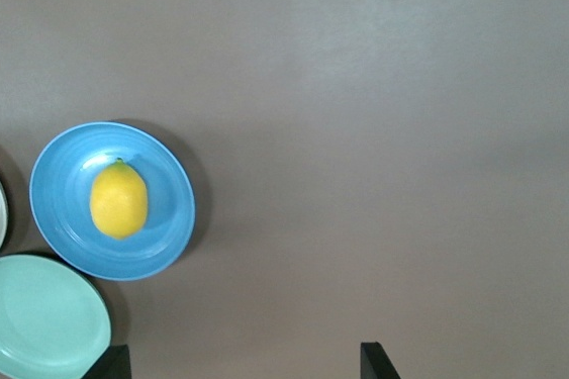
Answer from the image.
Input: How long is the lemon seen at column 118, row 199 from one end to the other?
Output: Best guess, 3.6 inches.
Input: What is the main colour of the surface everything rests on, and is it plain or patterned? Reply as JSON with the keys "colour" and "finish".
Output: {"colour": "greyish brown", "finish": "plain"}
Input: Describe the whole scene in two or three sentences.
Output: A yellow lemon sits on a blue plate at the left of a plain greyish-brown surface. A pale mint-green plate is partly visible below it, and the edge of another pale round item shows at the left border. Two dark gripper tips poke in at the bottom, and the right side of the surface is empty.
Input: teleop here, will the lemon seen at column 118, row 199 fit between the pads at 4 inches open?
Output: yep
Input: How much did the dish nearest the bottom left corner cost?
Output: The photo can't tell us what that dish cost.
